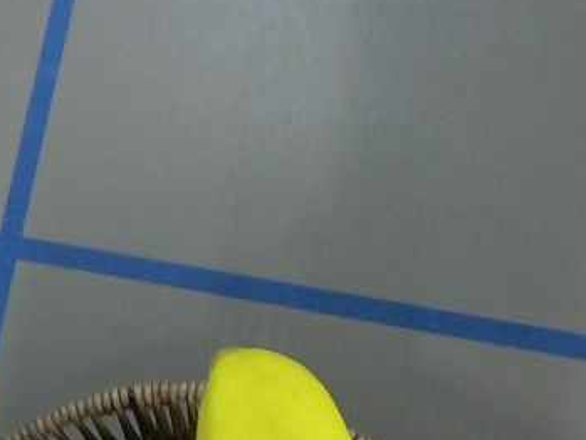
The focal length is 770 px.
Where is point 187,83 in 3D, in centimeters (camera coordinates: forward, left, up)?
(36.0, 4.9, 6.4)

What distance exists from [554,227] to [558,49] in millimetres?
82

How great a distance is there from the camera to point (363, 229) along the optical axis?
0.35 metres

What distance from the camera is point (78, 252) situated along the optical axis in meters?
0.34

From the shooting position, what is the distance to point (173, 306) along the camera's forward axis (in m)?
0.34

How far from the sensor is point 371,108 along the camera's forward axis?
0.36 m

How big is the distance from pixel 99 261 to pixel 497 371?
18.0cm

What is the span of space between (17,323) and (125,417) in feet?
0.26

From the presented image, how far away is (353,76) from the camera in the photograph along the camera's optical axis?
1.189 ft

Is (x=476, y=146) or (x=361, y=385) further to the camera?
(x=476, y=146)

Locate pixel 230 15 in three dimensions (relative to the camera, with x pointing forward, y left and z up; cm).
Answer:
(36.7, 2.9, 9.6)

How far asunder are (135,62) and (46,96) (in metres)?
0.04

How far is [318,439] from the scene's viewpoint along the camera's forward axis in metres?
0.16

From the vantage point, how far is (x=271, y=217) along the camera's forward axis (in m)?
0.35

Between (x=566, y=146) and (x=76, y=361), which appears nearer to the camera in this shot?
(x=76, y=361)

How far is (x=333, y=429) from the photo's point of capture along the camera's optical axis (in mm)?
165

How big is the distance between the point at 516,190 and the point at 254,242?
0.386 feet

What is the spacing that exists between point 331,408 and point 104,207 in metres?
0.20

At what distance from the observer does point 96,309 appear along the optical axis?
1.110 ft

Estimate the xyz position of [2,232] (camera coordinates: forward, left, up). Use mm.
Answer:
(345, 133, -6)

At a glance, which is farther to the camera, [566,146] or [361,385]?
[566,146]
